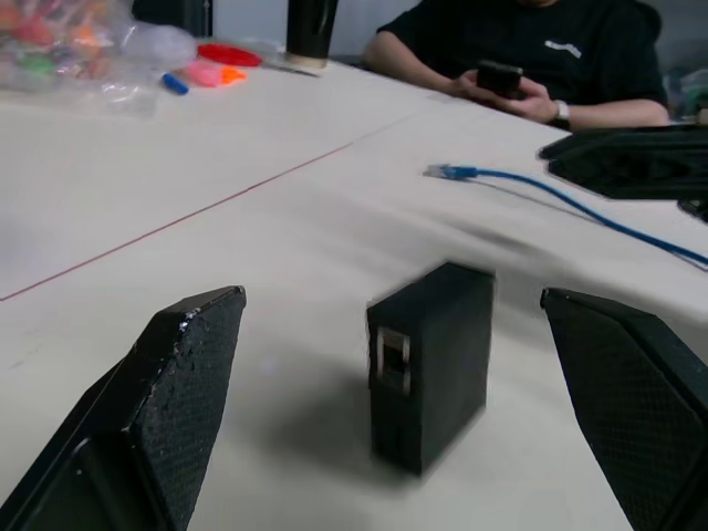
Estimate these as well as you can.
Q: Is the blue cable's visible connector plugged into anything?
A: No, the visible connector is unplugged and lying loose on the table.
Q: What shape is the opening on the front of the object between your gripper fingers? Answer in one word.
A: Rectangular
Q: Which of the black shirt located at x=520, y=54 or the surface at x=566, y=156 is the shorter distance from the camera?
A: surface at x=566, y=156
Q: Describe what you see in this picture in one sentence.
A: A small black box with a port stands on a white table between two black gripper fingers, with a blue cable behind it and a person holding a phone at the far side.
